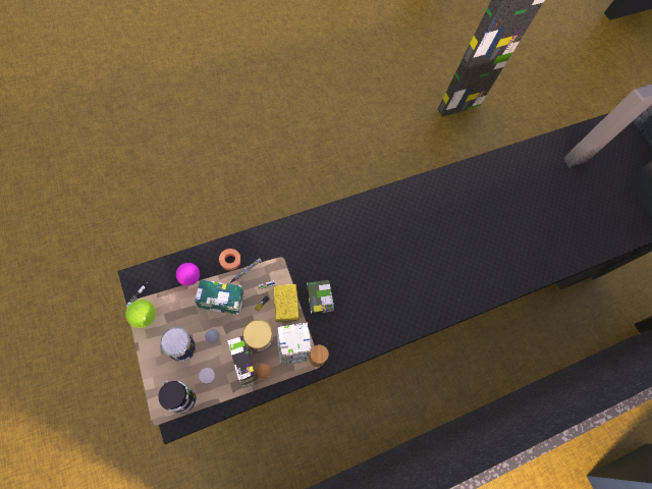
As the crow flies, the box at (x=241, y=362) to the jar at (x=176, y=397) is eighteen centimetres.
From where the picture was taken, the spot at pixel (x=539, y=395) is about one hundred fifty-eight centimetres away.
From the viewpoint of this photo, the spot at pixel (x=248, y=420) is one hundred eighty-eight centimetres away.
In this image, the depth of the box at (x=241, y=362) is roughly one hundred fourteen centimetres.
